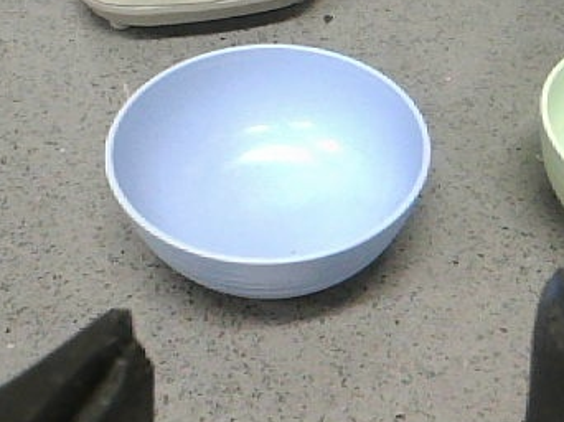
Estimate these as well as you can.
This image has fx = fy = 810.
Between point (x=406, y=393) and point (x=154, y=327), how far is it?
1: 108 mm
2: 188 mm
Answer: 1
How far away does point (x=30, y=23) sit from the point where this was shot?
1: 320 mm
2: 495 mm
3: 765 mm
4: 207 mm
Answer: 2
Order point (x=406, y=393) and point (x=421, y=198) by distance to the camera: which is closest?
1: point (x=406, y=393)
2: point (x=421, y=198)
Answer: 1
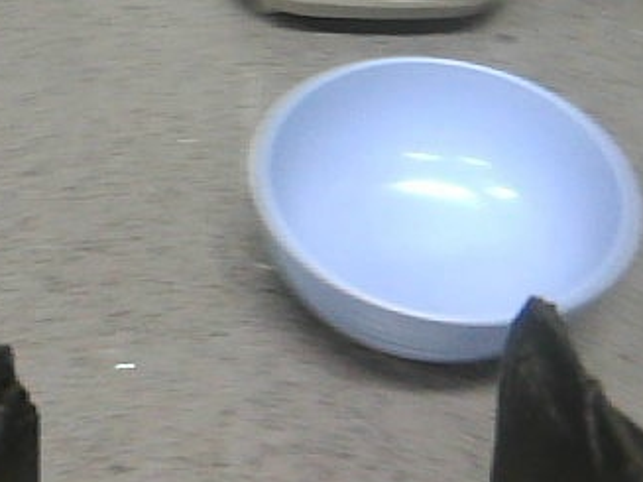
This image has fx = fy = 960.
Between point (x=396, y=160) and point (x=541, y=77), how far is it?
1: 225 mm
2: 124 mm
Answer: 2
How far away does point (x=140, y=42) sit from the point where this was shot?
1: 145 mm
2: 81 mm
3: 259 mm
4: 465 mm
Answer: 4
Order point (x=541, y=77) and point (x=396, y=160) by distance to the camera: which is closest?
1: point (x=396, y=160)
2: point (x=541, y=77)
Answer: 1
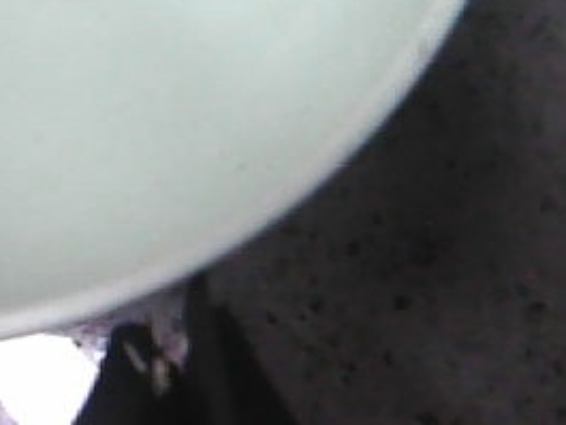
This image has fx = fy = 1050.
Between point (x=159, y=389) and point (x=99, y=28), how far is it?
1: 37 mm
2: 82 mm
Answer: 2
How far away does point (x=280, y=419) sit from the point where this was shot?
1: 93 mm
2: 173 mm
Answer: 1
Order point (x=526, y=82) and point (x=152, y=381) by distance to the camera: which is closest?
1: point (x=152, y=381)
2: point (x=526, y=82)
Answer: 1
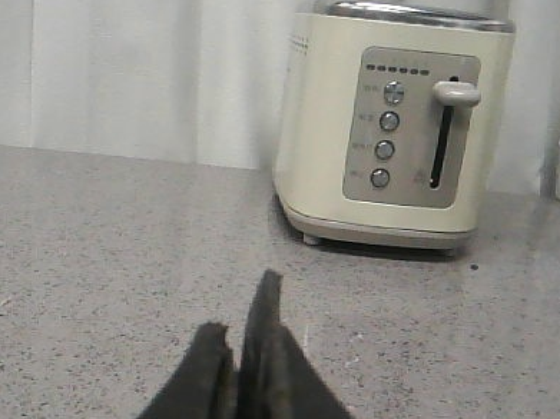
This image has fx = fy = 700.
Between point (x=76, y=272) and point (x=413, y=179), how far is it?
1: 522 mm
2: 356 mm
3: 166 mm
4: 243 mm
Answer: 4
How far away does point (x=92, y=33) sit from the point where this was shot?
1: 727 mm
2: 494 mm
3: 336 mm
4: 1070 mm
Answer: 1
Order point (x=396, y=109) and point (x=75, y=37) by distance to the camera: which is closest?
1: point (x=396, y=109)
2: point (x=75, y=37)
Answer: 1
